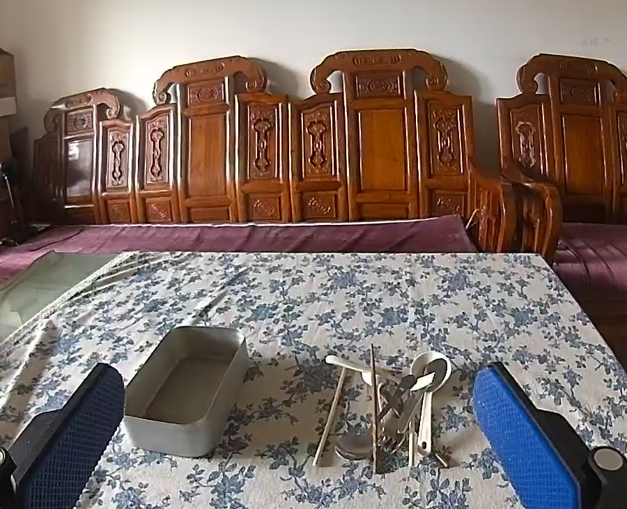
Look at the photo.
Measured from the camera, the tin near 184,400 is 0.53m away.
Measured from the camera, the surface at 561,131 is 1.38m away.
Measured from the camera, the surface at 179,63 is 1.66m away.
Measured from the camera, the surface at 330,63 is 1.52m away.
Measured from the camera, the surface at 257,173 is 1.65m away.
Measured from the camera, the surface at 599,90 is 1.31m away.
